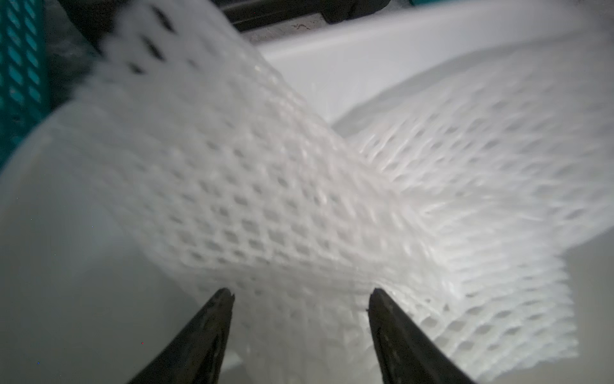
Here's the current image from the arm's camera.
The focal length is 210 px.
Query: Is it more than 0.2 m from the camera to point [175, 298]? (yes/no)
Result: No
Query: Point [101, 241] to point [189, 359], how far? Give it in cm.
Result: 10.3 cm
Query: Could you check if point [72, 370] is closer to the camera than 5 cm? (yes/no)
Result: No
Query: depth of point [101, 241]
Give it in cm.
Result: 12.0 cm
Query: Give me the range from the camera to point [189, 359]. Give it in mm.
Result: 58 mm
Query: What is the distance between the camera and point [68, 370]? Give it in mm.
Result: 105 mm
